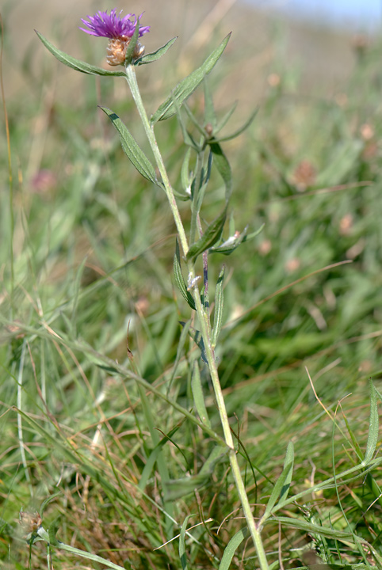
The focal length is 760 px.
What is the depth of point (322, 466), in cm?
40.0
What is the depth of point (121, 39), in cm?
31.0
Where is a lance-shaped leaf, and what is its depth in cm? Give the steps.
Position in the image: (77, 62)
Edges: (35, 31), (125, 76)
Apparent size = √((125 - 35)² + (76 - 31)²) = 101 px
Actual size ≈ 4.2 cm
Distance = focal length · actual size / apparent size = 760 · 4.2 / 101 = 31.6 cm
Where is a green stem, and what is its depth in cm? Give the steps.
Position in the image: (227, 432)
Edges: (189, 268), (262, 568)
Apparent size = √((262 - 189)² + (568 - 268)²) = 309 px
Actual size ≈ 12.3 cm
Distance = focal length · actual size / apparent size = 760 · 12.3 / 309 = 30.3 cm
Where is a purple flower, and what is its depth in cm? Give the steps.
Position in the image: (116, 34)
Edges: (88, 16), (142, 55)
Apparent size = √((142 - 88)² + (55 - 16)²) = 67 px
Actual size ≈ 2.7 cm
Distance = focal length · actual size / apparent size = 760 · 2.7 / 67 = 30.6 cm
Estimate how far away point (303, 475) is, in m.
0.392
